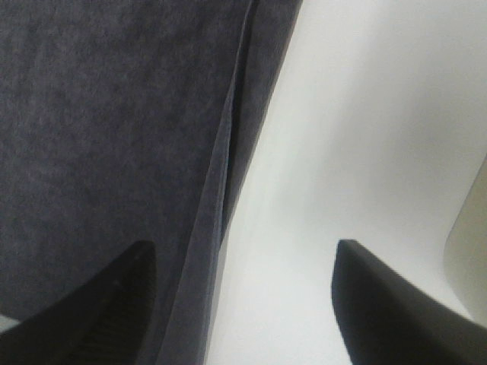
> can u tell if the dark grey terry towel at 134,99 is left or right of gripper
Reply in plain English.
In the photo, the dark grey terry towel at 134,99 is found to the left of the gripper.
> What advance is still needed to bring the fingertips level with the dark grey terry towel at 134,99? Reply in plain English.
The approach depth from the fingertips to the dark grey terry towel at 134,99 is about 6.5 inches.
